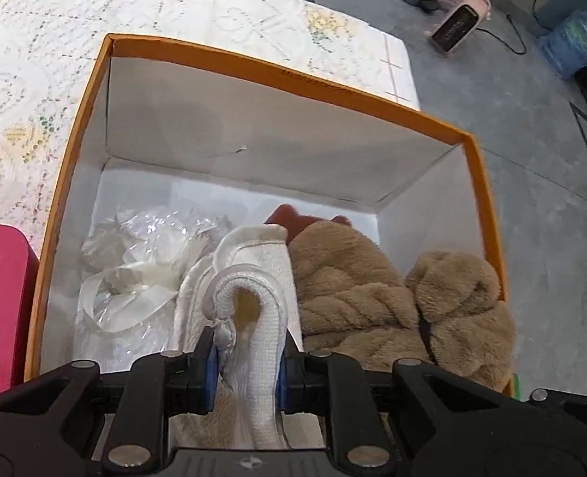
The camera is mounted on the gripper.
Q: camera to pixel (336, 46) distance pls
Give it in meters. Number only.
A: 0.382
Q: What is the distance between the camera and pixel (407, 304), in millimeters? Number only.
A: 182
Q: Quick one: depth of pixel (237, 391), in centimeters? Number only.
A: 11.9
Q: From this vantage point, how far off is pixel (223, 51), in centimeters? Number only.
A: 17.1
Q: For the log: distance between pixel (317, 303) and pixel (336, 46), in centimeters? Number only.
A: 29.8
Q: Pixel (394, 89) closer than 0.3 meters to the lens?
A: No.
